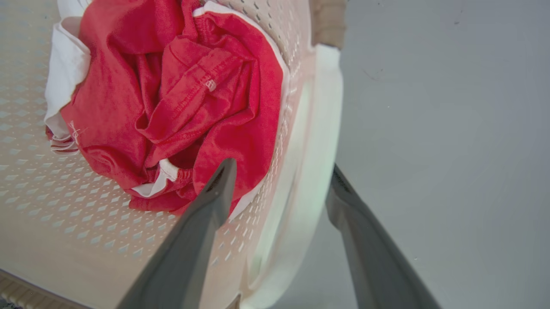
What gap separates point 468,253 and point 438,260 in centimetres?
3.6

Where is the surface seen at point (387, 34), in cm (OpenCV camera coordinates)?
(11.2, -11.6, 20.4)

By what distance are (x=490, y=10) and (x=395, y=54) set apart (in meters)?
0.10

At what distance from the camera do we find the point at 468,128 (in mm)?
215

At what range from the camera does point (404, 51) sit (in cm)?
20.6

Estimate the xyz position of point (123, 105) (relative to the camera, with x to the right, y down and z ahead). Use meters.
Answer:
(-0.133, -0.042, 0.186)

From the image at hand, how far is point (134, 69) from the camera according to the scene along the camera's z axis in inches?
7.16

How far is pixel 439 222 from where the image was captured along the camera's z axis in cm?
24.1

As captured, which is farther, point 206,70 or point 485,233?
point 485,233

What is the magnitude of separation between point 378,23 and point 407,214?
0.21 metres

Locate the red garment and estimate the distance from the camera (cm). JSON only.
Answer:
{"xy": [180, 98], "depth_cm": 17.5}

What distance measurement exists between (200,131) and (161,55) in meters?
0.07

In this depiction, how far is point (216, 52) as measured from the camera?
17.1 centimetres

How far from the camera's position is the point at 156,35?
0.589 feet

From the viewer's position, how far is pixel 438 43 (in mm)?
200

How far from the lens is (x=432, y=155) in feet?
0.74
